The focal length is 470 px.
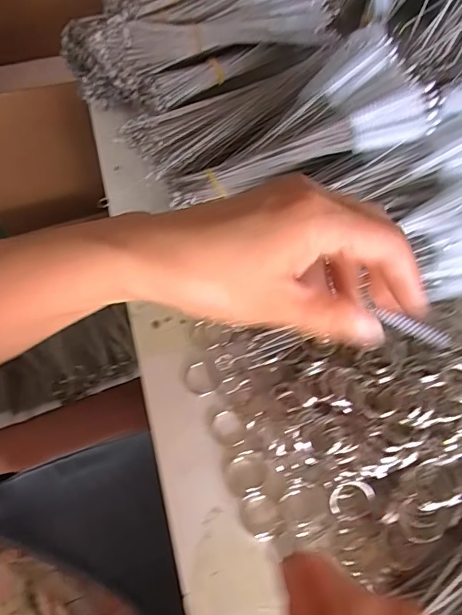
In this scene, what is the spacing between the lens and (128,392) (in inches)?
24.21

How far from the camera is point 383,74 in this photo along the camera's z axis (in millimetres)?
352

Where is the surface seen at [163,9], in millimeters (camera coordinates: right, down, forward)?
(-63, -280, 439)

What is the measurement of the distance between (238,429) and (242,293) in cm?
14.1

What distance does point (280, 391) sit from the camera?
313 mm

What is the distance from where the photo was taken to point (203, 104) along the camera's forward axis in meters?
0.43

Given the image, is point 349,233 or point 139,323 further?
point 139,323

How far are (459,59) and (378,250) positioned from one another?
0.33m

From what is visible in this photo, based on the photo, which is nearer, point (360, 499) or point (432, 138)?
point (360, 499)

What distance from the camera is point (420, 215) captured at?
12.99 inches

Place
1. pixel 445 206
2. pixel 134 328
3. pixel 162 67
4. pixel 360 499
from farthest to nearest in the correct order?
1. pixel 162 67
2. pixel 134 328
3. pixel 445 206
4. pixel 360 499

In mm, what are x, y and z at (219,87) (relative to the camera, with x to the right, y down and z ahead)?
(-11, -210, 447)

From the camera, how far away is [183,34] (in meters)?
0.42

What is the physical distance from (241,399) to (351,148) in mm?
202

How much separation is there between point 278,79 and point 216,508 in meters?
0.37

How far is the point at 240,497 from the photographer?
29.4cm

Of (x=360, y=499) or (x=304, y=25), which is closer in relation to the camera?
(x=360, y=499)

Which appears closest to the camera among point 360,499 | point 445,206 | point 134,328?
point 360,499

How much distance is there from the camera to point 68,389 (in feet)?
2.56

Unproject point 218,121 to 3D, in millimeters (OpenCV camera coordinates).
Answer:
(-11, -165, 414)

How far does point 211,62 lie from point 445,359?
33.9 cm

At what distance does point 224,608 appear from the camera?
0.27 metres

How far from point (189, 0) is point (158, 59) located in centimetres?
7.8
